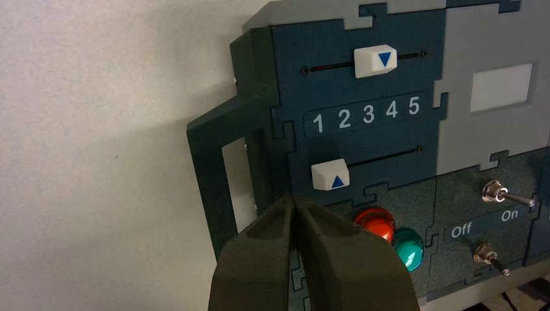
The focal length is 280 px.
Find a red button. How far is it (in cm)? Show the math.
Location: (375, 223)
Edge pixels: (360, 210), (394, 230)
Size in the image = sqrt((394 - 360)^2 + (230 - 210)^2) = 39 px
Physical size ≈ 2.4 cm
Distance from the camera = focal length * physical size / size in the image = 280 * 2.4 / 39 = 17.2 cm
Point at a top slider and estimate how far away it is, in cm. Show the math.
Location: (375, 61)
Edge pixels: (354, 64), (397, 58)
Size in the image = sqrt((397 - 354)^2 + (64 - 58)^2) = 43 px
Physical size ≈ 2.0 cm
Distance from the camera = focal length * physical size / size in the image = 280 * 2.0 / 43 = 13.0 cm
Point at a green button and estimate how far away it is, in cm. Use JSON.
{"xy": [408, 249], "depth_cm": 18.2}
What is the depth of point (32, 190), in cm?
19.8
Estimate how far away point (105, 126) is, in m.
0.199
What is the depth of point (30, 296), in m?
0.220
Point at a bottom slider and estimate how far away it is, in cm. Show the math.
Location: (330, 174)
Edge pixels: (312, 179), (348, 171)
Size in the image = sqrt((348 - 312)^2 + (179 - 171)^2) = 37 px
Physical size ≈ 2.0 cm
Distance from the camera = focal length * physical size / size in the image = 280 * 2.0 / 37 = 15.1 cm
